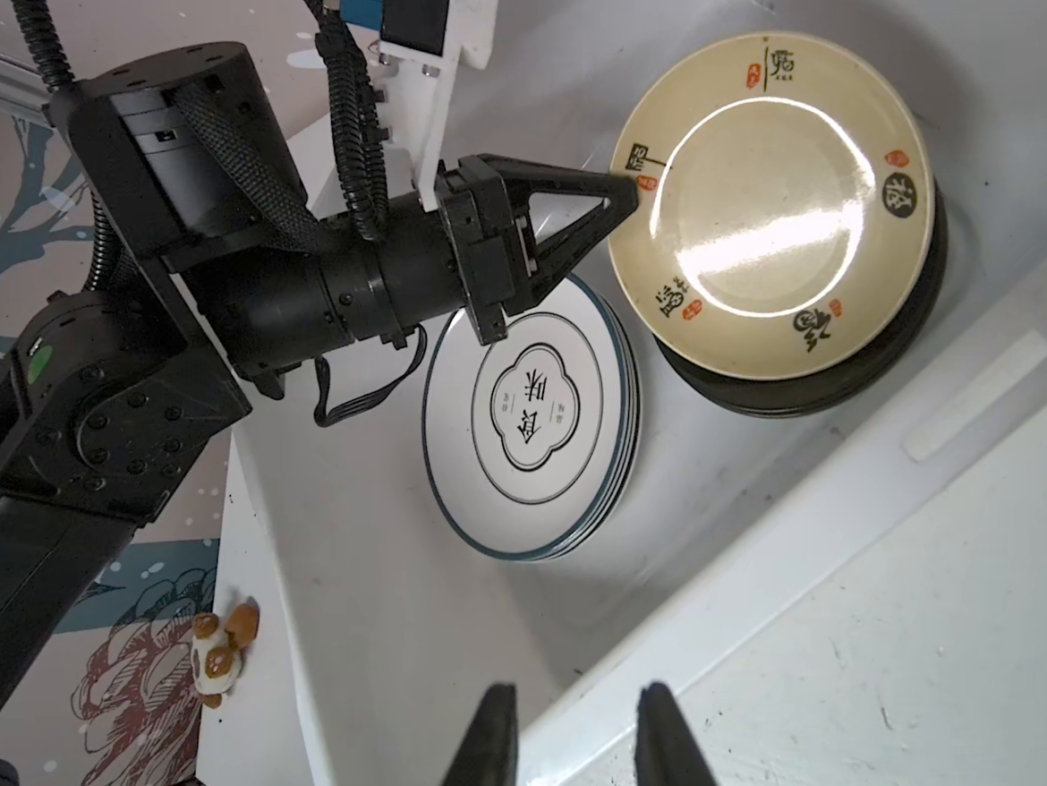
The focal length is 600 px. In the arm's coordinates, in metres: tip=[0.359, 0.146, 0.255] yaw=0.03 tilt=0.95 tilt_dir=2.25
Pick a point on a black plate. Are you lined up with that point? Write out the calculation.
Black plate: at (807, 393)
Going straight down, the gripper lands at: (911, 587)
Offset right in the picture ≈ -0.029 m
Offset up in the picture ≈ 0.084 m
Picture right, in the arm's axes = (cos(yaw), sin(yaw)) = (cos(0.03), sin(0.03)) = (1.000, 0.030)
Picture up, in the arm's axes = (-sin(yaw), cos(yaw)) = (-0.030, 1.000)
Move = offset right × picture right + offset up × picture up = -0.029 × (1.000, 0.030) + 0.084 × (-0.030, 1.000) = (-0.032, 0.083) m
New position = tip + move = (0.359, 0.146) + (-0.032, 0.083) = (0.327, 0.229) m
Distance to move = √((-0.032)² + 0.083²) = 0.089 m
Lined up (within 0.02 m)? 0.089 ≥ 0.02, so no
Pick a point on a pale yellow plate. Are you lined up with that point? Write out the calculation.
Pale yellow plate: at (771, 244)
Going straight down, the gripper lands at: (911, 587)
Offset right in the picture ≈ -0.034 m
Offset up in the picture ≈ 0.151 m
Picture right, in the arm's axes = (cos(yaw), sin(yaw)) = (cos(0.03), sin(0.03)) = (1.000, 0.030)
Picture up, in the arm's axes = (-sin(yaw), cos(yaw)) = (-0.030, 1.000)
Move = offset right × picture right + offset up × picture up = -0.034 × (1.000, 0.030) + 0.151 × (-0.030, 1.000) = (-0.039, 0.150) m
New position = tip + move = (0.359, 0.146) + (-0.039, 0.150) = (0.320, 0.296) m
Distance to move = √((-0.039)² + 0.150²) = 0.155 m
Lined up (within 0.02 m)? 0.155 ≥ 0.02, so no
